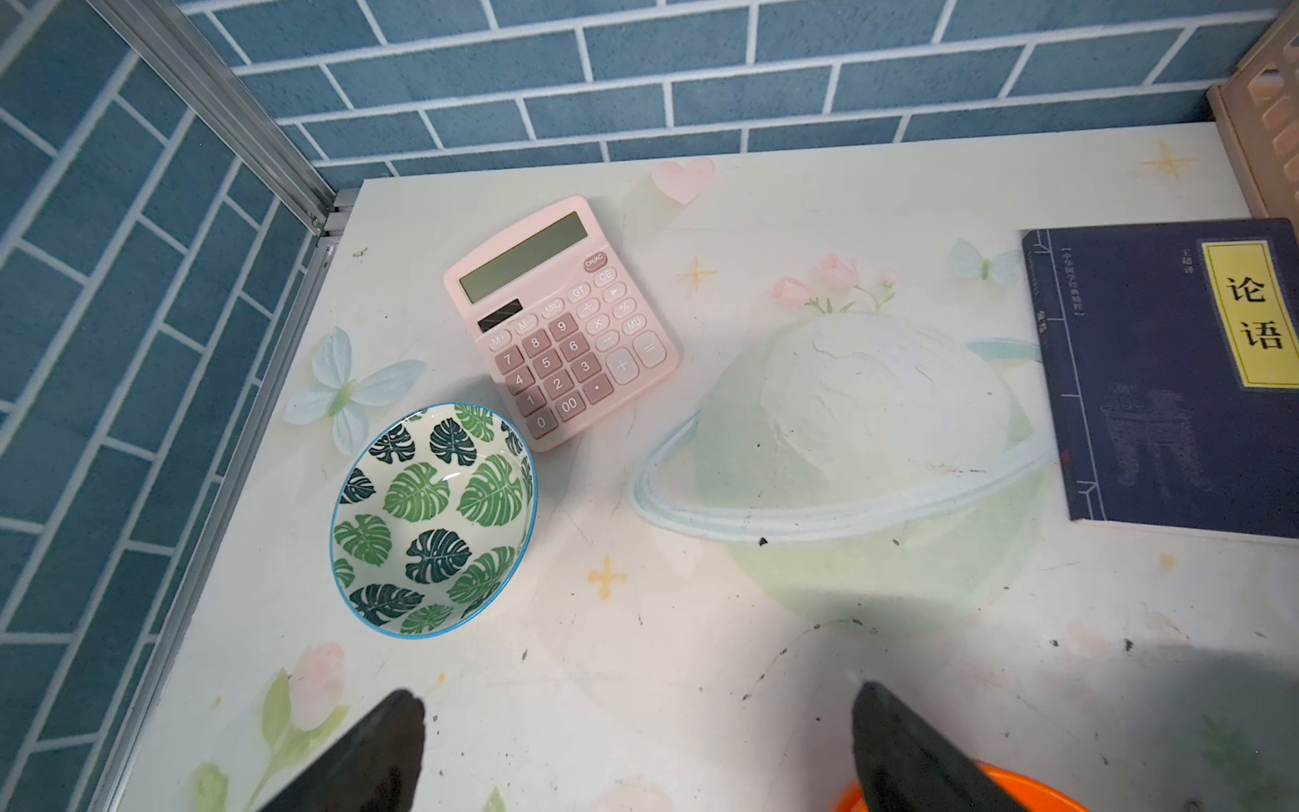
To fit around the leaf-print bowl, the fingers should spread 111 mm.
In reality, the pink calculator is 116 mm wide.
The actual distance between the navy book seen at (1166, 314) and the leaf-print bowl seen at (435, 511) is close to 462 mm.
